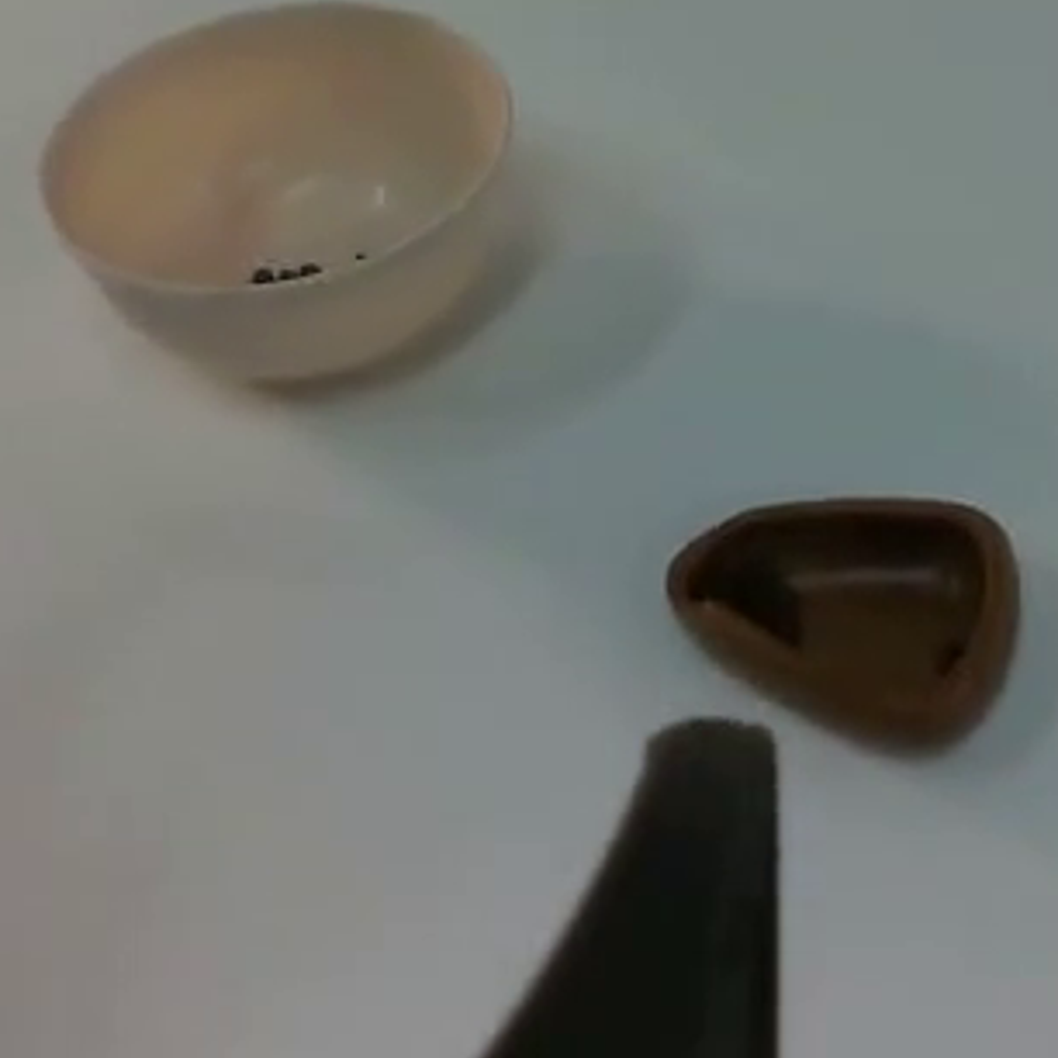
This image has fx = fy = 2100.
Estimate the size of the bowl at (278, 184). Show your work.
Physical size ≈ 13.9 cm
Opposite edges: (57, 230), (511, 160)
Size in the image = √((511 − 57)² + (230 − 160)²) = 459 px
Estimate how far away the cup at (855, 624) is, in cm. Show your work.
Physical size ≈ 8.9 cm
Opposite edges: (682, 624), (1018, 624)
Size in the image = 1018 − 682 = 336 px
Depth = focal length × physical size ÷ size in the image = 2100 × 8.9 ÷ 336 = 55.6 cm
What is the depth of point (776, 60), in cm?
78.3
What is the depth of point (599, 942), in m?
0.091
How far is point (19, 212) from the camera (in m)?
0.744
